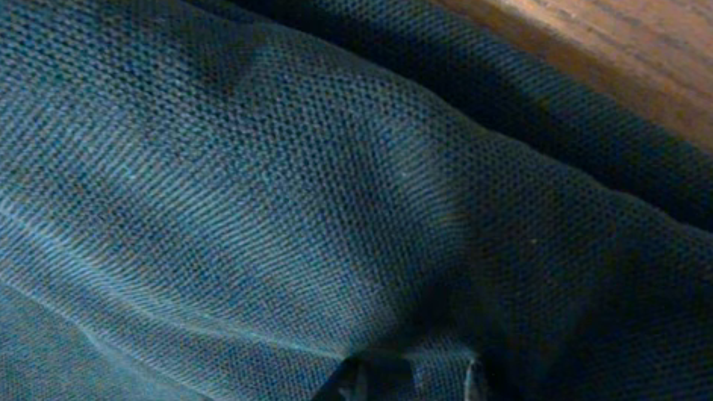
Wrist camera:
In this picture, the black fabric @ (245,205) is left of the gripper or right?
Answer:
left
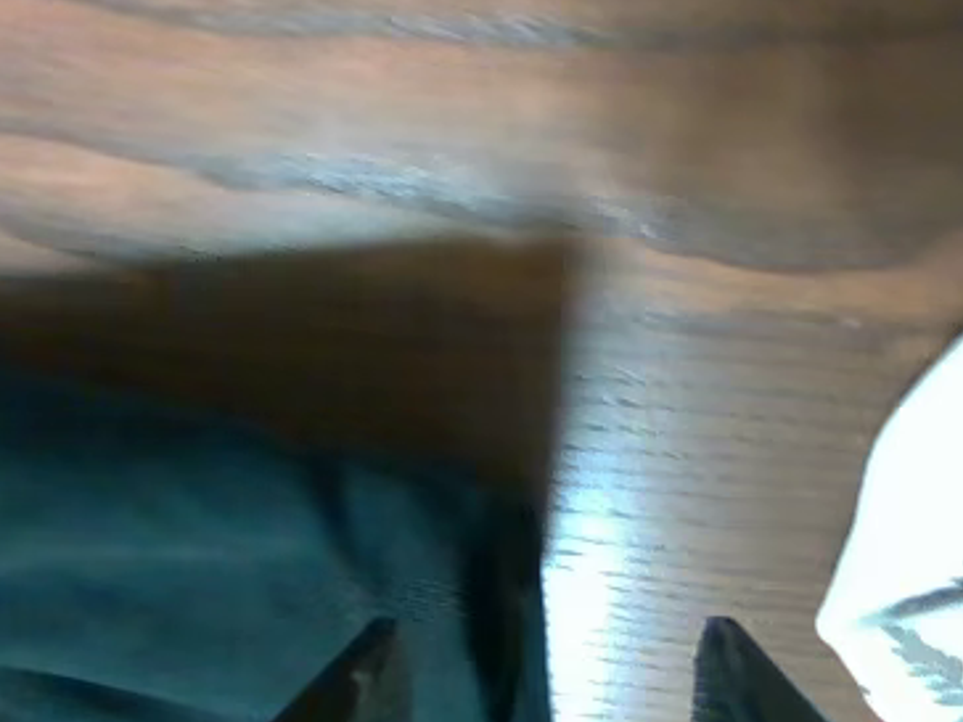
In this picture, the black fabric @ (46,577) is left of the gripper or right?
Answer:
left
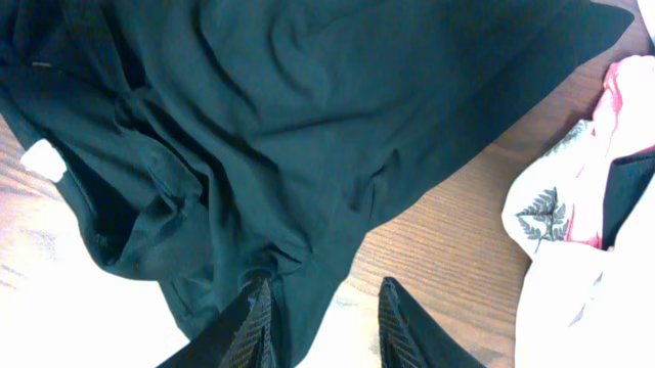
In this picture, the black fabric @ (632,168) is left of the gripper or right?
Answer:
right
